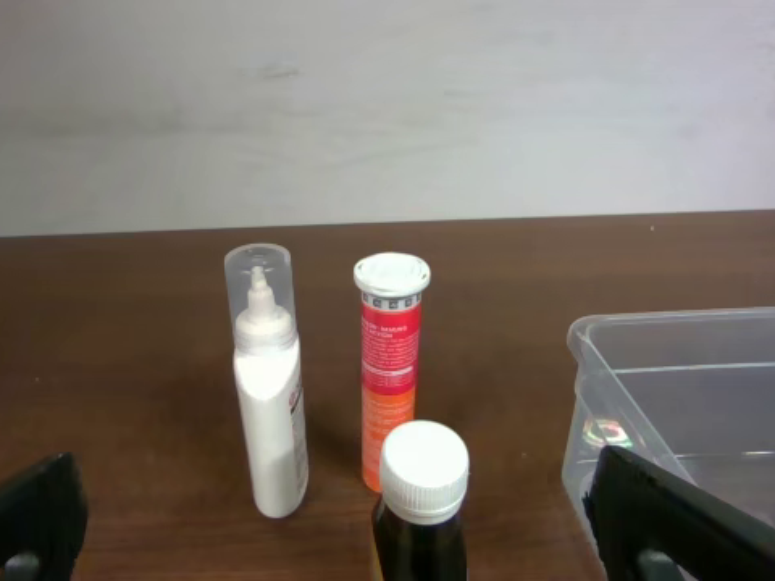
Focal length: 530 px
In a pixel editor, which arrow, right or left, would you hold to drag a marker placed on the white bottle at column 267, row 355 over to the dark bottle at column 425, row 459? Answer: right
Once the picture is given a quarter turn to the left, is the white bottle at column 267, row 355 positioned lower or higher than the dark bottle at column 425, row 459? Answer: lower
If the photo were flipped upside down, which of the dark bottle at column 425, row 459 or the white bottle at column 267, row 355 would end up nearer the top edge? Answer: the dark bottle
